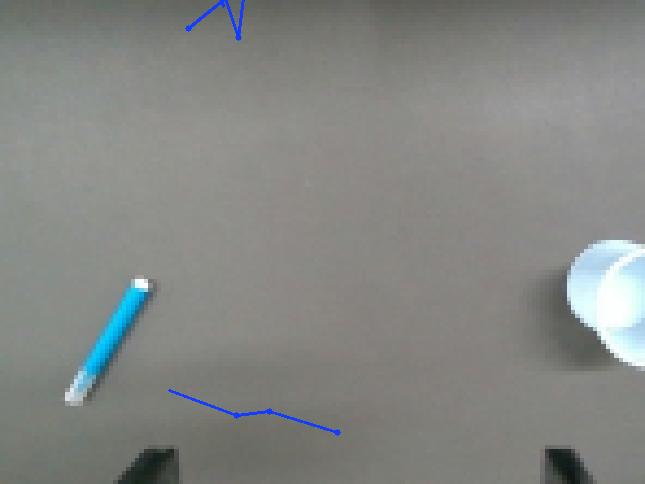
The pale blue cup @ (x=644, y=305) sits 50.0 cm from the camera.
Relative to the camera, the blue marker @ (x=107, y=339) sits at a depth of 57.4 cm.
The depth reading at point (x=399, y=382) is 54.9 cm.
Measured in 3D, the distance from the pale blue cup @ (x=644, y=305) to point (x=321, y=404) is 29.6 cm.
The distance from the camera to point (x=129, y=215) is 56.6 cm.
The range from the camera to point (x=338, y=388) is 55.7 cm.
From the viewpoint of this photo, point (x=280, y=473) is 57.4 cm away.
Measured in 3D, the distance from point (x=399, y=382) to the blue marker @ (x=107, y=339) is 26.3 cm.
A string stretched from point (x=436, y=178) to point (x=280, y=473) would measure 30.4 cm.
